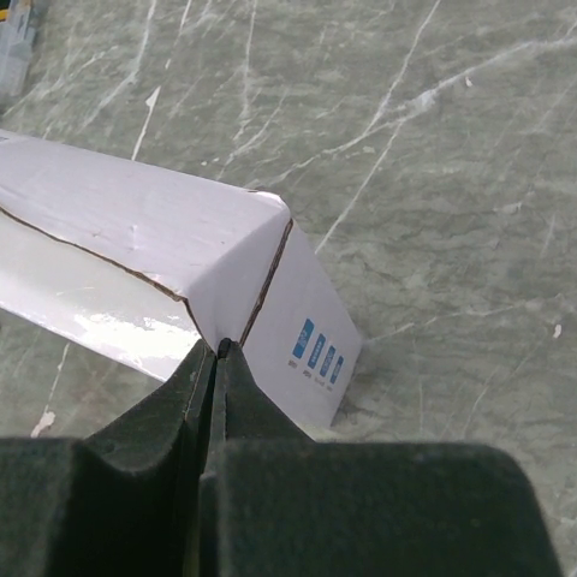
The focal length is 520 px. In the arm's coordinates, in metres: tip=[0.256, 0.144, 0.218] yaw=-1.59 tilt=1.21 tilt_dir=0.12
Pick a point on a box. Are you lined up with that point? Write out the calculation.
Box: pixel (144, 257)
Going straight down, the gripper lands at: (296, 388)
Offset right in the image ≈ -0.012 m
Offset up in the image ≈ 0.022 m
Image right, in the arm's axes = (cos(yaw), sin(yaw)) = (cos(-1.59), sin(-1.59)) = (-0.019, -1.000)
Image up, in the arm's axes = (-sin(yaw), cos(yaw)) = (1.000, -0.019)
Move = offset right × image right + offset up × image up = -0.012 × (-0.019, -1.000) + 0.022 × (1.000, -0.019) = (0.022, 0.012) m
Goal = tip + move = (0.256, 0.144) + (0.022, 0.012) = (0.278, 0.156) m
Distance to move = √(0.022² + 0.012²) = 0.025 m
Lined up (within 0.02 m)? 0.025 ≥ 0.02, so no
